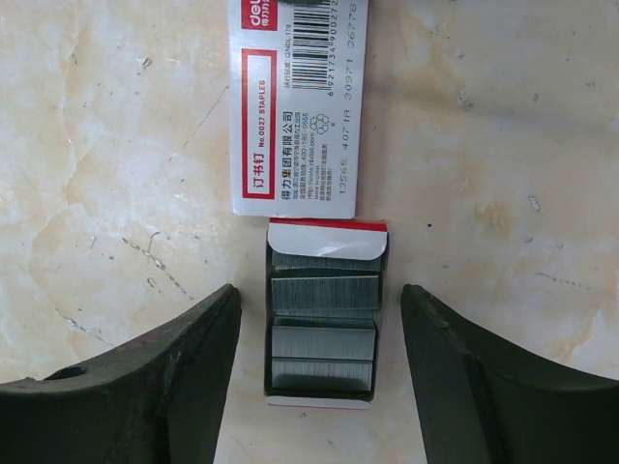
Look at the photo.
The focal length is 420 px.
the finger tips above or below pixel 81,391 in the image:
above
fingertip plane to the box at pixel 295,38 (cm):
4
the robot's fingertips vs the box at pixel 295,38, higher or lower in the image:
lower
